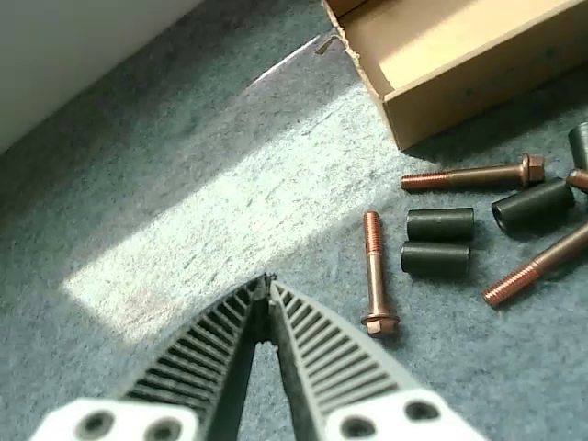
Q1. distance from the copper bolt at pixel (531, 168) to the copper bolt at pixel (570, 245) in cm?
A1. 4.4 centimetres

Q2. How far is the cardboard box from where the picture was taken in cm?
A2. 28.7 centimetres

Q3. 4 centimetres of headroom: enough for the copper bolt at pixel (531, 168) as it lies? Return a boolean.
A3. true

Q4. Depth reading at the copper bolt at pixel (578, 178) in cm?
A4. 20.0 centimetres

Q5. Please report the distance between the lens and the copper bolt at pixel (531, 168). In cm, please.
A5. 21.7 centimetres

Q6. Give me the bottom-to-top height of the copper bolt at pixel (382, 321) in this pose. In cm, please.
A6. 1.7 centimetres

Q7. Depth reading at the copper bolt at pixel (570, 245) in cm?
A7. 20.2 centimetres

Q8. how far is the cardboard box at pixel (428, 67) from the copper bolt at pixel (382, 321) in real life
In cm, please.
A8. 17.9 centimetres

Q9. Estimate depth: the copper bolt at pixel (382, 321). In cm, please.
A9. 21.8 centimetres

